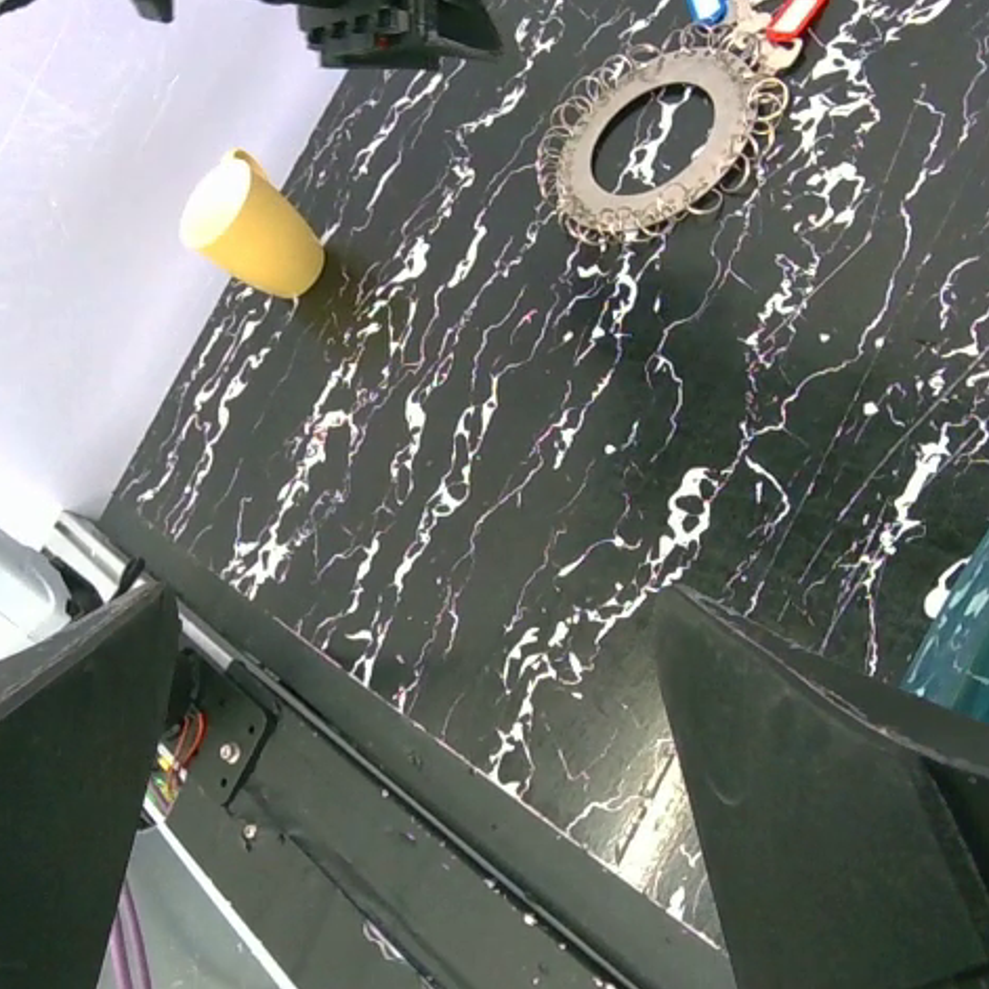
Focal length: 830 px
**Question:** If the hand sits mid-frame, which side of it, right or left, has more room to spare because of the yellow cup?
**Answer:** right

**Question:** Sweeping across the image from its right edge, which of the yellow cup or the red key at pixel <784, 19> would the gripper draw level with first?
**Answer:** the red key

**Question:** Hooking the red key at pixel <784, 19> and towing it rightward across the picture would take it which way, away from the centre or toward the centre?
**Answer:** away from the centre

**Question:** If you crop this photo a little at a time from the bottom edge, which of the red key at pixel <784, 19> or the yellow cup gets cut off first?
**Answer:** the yellow cup

